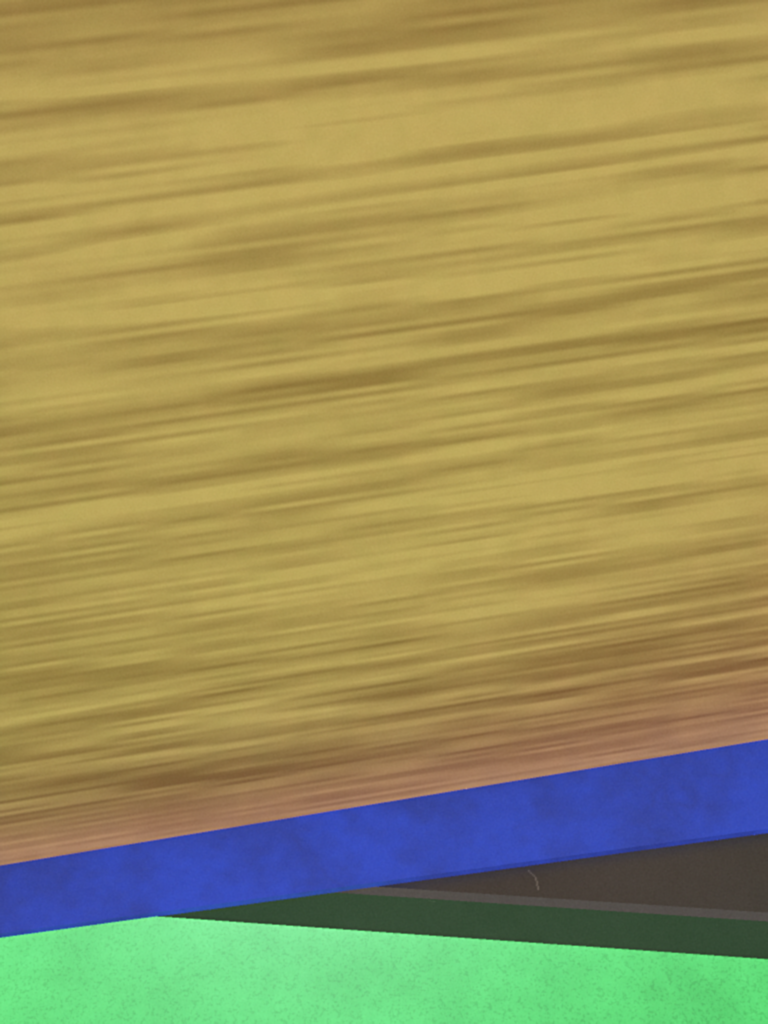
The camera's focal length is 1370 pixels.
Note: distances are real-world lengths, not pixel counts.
point column 423, row 280 distance from point column 147, row 481:
9.4 centimeters
lens-to-point column 423, row 280 distance:
34.5 centimeters
point column 92, row 647 depth:
41.2 centimeters
